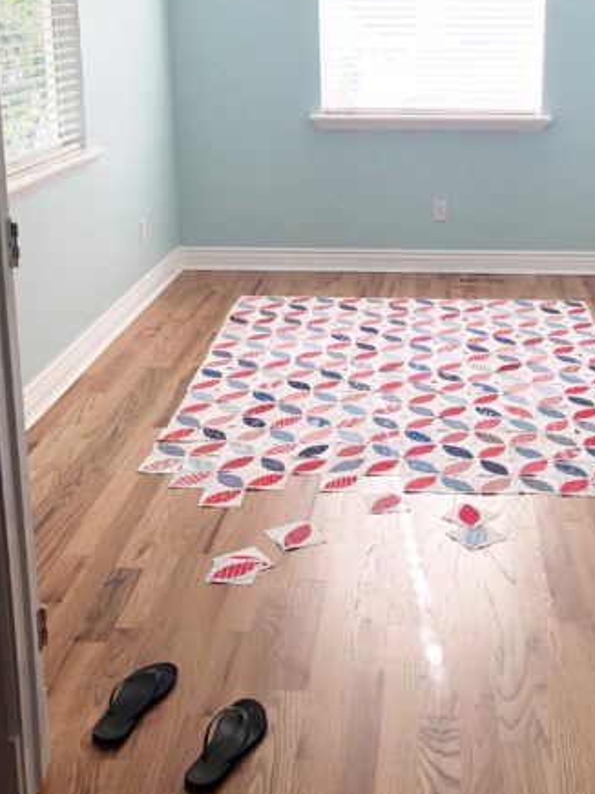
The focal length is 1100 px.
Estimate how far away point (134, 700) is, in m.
2.262
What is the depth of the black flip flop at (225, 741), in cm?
213.0
